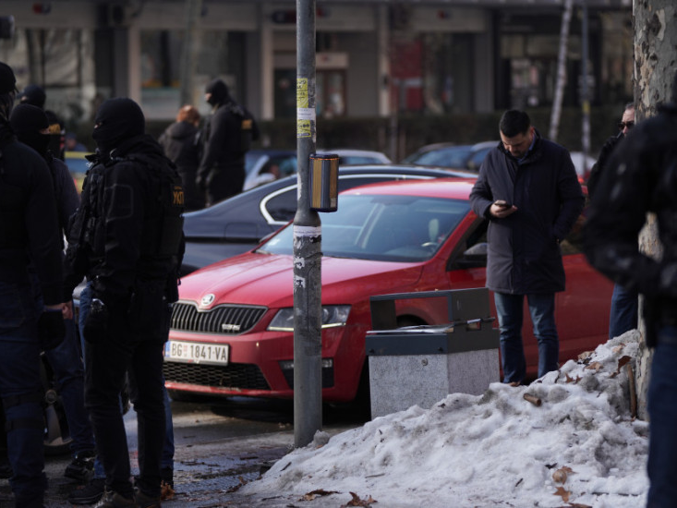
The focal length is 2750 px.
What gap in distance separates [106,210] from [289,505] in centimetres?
160

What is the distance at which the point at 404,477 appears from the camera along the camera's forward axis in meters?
12.6

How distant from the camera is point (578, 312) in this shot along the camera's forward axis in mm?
19261

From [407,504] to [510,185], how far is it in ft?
17.1

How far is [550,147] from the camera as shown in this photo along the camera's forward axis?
1667 centimetres

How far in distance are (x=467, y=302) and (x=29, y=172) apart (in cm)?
435

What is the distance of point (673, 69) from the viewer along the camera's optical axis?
12.6 m

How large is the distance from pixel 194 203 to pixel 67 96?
41.1 metres

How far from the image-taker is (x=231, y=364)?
56.3ft

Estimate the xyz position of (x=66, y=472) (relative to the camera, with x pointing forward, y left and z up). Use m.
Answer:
(14.15, 1.40, -1.12)

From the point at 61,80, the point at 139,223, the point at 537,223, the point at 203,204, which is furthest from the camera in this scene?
the point at 61,80

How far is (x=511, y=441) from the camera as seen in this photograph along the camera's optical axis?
41.1 ft

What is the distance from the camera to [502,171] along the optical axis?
16.7m

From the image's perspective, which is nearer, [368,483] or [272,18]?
[368,483]

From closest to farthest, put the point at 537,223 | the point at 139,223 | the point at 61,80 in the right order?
the point at 139,223 → the point at 537,223 → the point at 61,80

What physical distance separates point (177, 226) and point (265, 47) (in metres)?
65.5

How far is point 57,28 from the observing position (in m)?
69.4

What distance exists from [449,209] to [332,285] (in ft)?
5.89

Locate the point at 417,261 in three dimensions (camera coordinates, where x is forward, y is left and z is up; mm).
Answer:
(18092, -522, -52)

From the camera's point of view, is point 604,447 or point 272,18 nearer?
point 604,447

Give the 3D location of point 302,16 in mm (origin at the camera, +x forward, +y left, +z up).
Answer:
(14313, 187, 1236)

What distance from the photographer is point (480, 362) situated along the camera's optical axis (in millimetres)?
14951

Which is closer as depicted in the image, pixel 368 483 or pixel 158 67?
pixel 368 483
